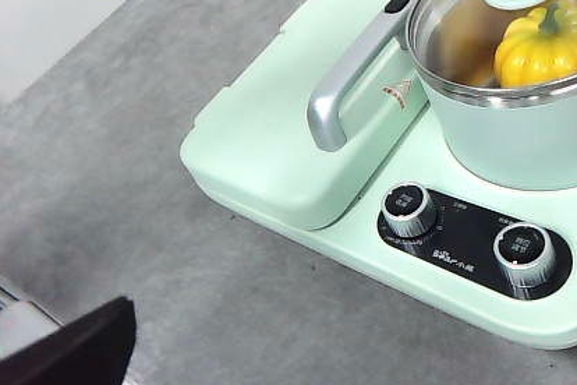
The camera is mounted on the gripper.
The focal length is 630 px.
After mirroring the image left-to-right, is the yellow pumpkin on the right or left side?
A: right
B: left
B

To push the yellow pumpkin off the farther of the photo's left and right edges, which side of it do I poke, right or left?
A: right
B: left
A

